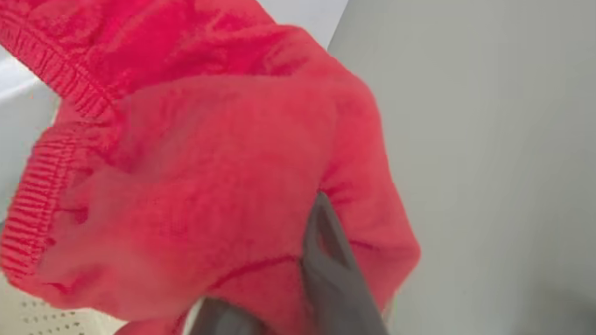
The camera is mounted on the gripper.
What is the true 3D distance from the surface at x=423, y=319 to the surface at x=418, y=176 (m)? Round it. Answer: Around 0.17 m
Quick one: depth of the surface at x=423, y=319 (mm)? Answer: Around 498 mm
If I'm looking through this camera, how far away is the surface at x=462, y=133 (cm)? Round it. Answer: Around 56 cm
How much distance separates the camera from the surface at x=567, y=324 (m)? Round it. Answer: Around 0.51 m
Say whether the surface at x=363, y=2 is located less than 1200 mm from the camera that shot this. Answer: Yes
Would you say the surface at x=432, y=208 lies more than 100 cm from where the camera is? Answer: No
